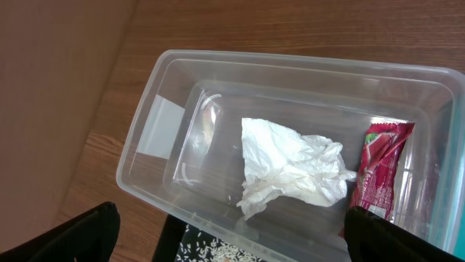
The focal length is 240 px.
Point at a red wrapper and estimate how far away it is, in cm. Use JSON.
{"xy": [386, 137], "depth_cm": 25.3}
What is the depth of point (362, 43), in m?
0.313
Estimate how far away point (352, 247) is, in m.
0.090
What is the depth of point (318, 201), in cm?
26.1
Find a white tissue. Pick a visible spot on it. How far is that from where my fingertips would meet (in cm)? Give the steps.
Where the fingertips would meet: pixel (230, 215), depth ≈ 9.5 cm
White tissue: pixel (294, 168), depth ≈ 27.1 cm
Ahead = object depth − fingertip depth = 27.1 − 9.5 = 17.6 cm
Right of the fingertips ≈ 7.1 cm
Down from the fingertips ≈ 0.8 cm
Distance = √(ahead² + right² + down²) = √(17.6² + 7.1² + 0.8²) = 19.0 cm
